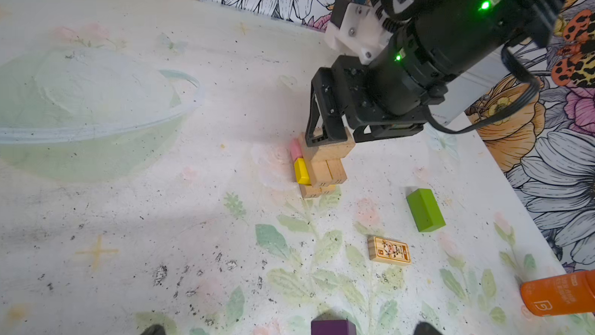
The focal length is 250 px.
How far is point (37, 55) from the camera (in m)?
0.306
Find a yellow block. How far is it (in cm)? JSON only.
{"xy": [301, 171], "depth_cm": 33.8}
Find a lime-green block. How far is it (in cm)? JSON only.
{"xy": [429, 220], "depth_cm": 39.6}
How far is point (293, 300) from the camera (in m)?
0.288
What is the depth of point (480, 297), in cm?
39.7
